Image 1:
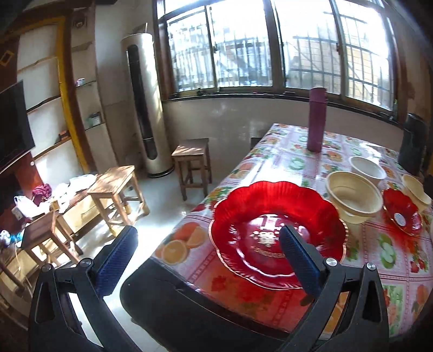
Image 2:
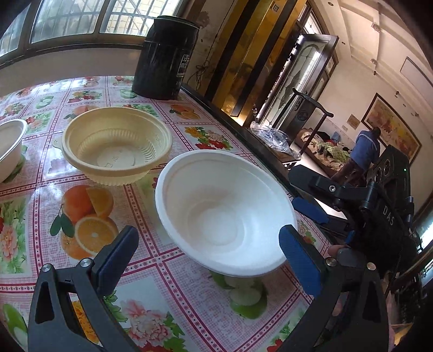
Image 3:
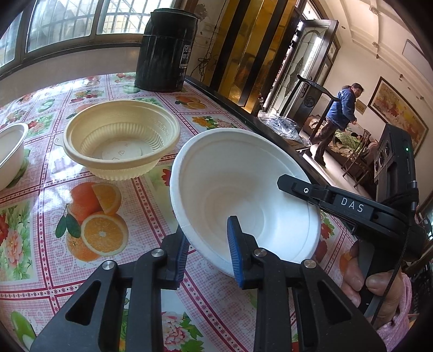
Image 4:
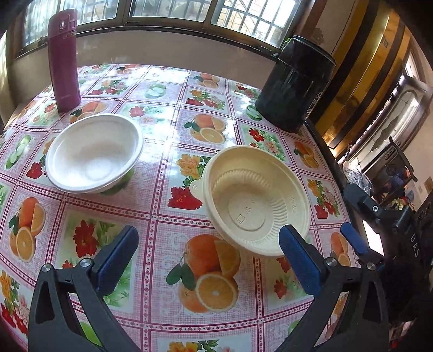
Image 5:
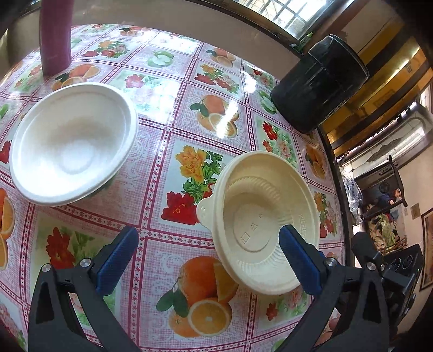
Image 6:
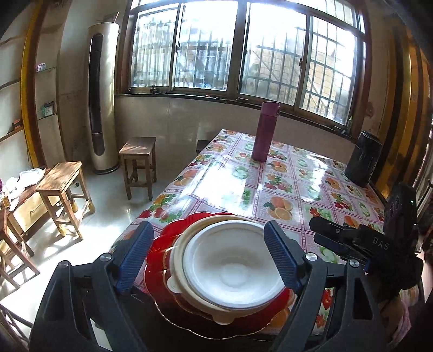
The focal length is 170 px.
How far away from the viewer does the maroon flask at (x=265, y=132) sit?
About 0.54 metres from the camera.
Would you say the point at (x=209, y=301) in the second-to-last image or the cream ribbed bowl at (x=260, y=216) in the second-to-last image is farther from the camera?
That would be the cream ribbed bowl at (x=260, y=216) in the second-to-last image.
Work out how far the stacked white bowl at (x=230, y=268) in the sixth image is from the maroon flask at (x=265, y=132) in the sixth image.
The distance is about 0.47 metres.
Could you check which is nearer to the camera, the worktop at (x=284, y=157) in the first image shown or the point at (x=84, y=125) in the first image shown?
The nearer one is the worktop at (x=284, y=157) in the first image shown.
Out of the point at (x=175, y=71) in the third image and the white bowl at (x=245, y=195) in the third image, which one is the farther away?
My answer is the point at (x=175, y=71) in the third image.
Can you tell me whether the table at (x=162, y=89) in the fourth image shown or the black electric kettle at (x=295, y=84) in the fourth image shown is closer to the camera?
That would be the black electric kettle.
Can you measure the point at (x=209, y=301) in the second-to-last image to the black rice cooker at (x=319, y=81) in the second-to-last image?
They're about 0.41 metres apart.
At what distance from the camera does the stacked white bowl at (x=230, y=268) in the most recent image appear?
0.21 metres or so.
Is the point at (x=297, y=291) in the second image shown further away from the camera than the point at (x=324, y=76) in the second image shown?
no
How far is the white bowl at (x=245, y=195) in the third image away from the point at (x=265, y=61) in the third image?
Looks like 1.48 metres.
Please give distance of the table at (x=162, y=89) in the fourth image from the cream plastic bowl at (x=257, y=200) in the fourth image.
Just about 0.33 metres.
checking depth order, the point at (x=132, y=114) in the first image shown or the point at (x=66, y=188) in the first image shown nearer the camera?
That's the point at (x=66, y=188) in the first image shown.
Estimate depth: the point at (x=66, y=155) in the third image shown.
The camera is 0.17 metres from the point at (x=66, y=155) in the third image shown.
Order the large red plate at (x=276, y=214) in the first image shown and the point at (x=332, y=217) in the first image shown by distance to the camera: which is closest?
The closer one is the point at (x=332, y=217) in the first image shown.
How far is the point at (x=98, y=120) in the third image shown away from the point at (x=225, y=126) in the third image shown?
I'd say 0.24 metres.
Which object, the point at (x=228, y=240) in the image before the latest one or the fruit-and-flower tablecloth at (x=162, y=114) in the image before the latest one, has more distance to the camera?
It's the fruit-and-flower tablecloth at (x=162, y=114) in the image before the latest one.
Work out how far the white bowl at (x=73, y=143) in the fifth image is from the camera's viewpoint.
Its depth is about 0.13 metres.
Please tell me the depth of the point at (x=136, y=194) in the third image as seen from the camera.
That's 0.17 metres.
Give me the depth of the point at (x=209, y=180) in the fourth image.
About 0.17 metres.
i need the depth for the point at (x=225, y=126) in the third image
0.34 metres, roughly.
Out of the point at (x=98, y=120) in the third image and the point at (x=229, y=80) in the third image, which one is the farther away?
The more distant is the point at (x=229, y=80) in the third image.
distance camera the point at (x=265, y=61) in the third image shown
1.14 metres, roughly.
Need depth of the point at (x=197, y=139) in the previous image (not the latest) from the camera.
Roughly 0.21 metres from the viewpoint.
